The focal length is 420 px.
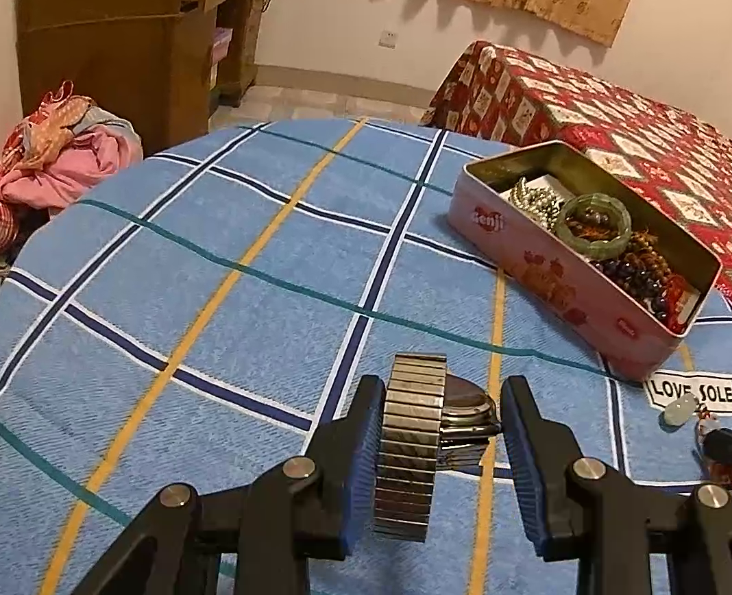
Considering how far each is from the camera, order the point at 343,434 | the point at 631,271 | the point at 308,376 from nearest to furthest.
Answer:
the point at 343,434 → the point at 308,376 → the point at 631,271

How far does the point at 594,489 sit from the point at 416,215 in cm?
26.8

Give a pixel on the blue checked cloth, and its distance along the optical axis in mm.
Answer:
(197, 301), 218 mm

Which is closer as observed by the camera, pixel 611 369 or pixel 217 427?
pixel 217 427

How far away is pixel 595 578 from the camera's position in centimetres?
4.7

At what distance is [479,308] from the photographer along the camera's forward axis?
0.834 ft

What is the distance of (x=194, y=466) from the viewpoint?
0.512ft

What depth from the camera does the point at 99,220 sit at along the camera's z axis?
236mm

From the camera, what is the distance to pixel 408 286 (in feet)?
0.850

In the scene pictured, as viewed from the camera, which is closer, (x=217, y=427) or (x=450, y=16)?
(x=217, y=427)

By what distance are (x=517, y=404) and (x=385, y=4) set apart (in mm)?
2165

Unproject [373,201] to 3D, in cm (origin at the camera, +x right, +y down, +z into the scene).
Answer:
(0.5, -7.2, 31.4)

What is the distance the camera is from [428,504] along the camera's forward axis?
0.104 meters

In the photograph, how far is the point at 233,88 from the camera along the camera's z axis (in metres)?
1.692

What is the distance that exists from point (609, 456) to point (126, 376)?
0.247m

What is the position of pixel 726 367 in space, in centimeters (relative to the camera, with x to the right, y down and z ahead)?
(27.1, 5.9, 23.2)

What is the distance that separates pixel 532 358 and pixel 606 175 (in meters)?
0.214

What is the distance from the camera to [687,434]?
19.8cm
